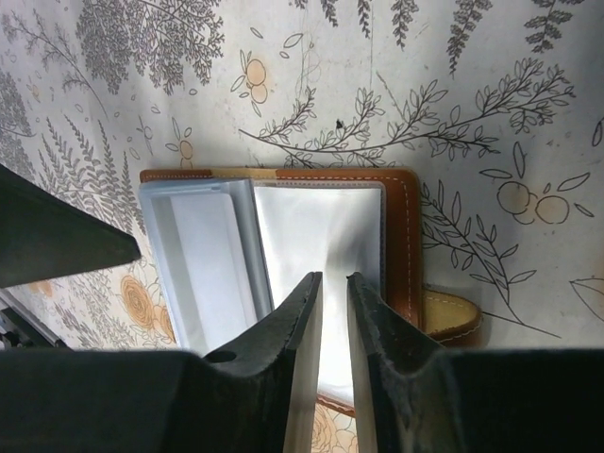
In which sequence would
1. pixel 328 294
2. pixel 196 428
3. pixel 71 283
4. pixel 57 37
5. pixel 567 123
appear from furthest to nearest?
pixel 71 283
pixel 57 37
pixel 328 294
pixel 567 123
pixel 196 428

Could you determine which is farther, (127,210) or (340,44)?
(127,210)

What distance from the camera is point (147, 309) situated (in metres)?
0.280

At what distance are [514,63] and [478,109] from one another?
0.047ft

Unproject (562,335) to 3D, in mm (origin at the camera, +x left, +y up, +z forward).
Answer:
(-76, -32, 112)

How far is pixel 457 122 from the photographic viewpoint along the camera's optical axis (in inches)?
4.55

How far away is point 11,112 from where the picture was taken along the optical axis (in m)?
0.331

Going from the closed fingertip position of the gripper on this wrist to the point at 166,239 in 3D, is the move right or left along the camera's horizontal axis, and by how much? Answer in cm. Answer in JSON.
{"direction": "left", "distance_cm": 7.7}

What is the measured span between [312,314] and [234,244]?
0.081 metres

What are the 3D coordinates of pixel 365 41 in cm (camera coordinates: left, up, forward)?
(-2.0, 5.8, 12.7)

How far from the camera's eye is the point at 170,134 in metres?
0.207

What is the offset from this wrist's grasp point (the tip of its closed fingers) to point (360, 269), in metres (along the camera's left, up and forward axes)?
(-0.009, 0.004, 0.001)

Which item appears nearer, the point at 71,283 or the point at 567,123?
the point at 567,123

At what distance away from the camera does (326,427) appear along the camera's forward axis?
7.64 inches

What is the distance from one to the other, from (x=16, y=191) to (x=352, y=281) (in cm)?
15.3

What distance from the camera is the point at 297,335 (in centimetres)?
8.8

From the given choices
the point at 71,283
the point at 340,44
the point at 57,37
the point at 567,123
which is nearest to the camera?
the point at 567,123

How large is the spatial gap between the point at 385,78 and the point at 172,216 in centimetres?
12.0

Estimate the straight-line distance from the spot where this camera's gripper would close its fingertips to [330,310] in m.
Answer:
0.020

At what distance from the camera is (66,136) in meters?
0.283

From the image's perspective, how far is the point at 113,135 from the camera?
243 mm

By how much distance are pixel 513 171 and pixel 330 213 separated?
0.065 m

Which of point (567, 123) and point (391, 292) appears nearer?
point (567, 123)

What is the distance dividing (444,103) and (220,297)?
0.447ft

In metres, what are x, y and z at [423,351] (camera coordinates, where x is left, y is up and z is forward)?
(-0.023, -0.024, 0.076)

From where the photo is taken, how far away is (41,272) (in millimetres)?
201

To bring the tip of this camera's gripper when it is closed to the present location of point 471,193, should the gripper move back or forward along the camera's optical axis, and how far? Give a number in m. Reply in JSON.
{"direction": "back", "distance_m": 0.030}
